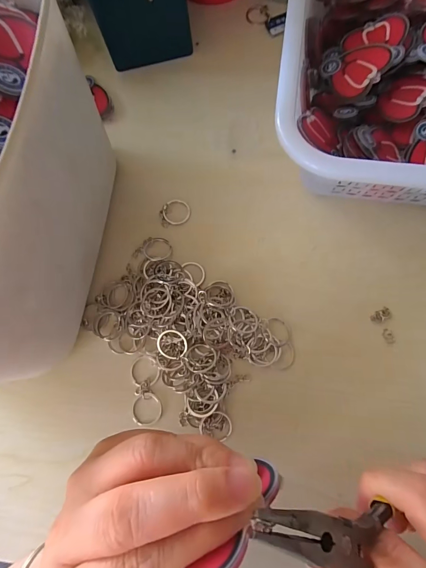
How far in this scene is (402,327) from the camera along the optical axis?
254mm

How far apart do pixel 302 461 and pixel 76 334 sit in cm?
20.0

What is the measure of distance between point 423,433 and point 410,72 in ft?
0.976

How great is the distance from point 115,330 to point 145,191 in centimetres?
12.8

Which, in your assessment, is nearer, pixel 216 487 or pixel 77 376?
pixel 216 487

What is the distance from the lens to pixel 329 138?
25.4cm

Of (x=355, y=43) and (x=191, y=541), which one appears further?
(x=355, y=43)

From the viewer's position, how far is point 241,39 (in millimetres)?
343

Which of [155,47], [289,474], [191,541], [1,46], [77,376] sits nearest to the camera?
[191,541]

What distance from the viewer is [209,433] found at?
0.796 feet

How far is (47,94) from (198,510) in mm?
199

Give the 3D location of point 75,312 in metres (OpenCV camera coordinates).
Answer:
(-0.106, 0.022, 0.245)

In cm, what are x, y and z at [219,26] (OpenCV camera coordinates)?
(0.7, -27.9, 34.5)

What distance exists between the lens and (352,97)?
0.268 metres

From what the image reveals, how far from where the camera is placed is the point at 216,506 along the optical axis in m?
0.104

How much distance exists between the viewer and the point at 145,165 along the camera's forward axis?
29.9 centimetres

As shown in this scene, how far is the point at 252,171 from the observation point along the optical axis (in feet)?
0.980

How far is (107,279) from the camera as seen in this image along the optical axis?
279 mm

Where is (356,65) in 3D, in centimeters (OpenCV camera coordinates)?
(12.2, -18.7, 27.2)

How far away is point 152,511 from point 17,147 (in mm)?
157

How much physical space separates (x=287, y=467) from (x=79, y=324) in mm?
196

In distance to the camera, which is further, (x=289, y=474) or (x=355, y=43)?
(x=355, y=43)

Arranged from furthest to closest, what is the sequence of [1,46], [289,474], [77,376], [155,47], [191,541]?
[155,47] > [77,376] > [289,474] > [1,46] > [191,541]
